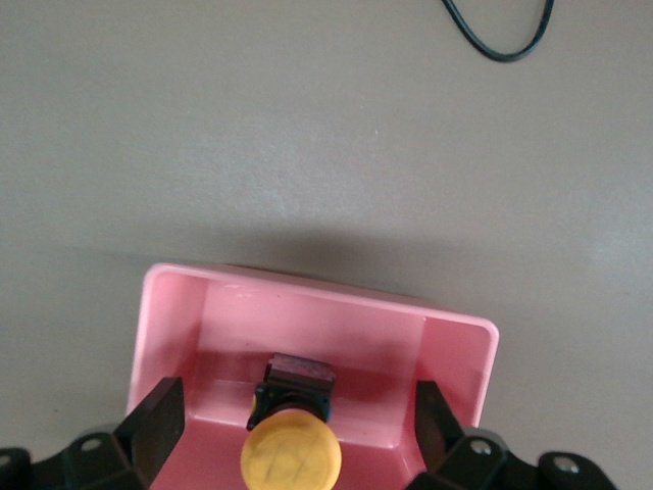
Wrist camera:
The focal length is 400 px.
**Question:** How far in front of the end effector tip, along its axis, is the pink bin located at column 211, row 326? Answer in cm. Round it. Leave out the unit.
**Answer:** 6

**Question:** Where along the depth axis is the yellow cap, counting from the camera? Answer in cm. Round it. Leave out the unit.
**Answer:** 15

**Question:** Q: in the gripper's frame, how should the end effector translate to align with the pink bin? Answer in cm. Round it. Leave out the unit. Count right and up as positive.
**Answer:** [-6, 1]

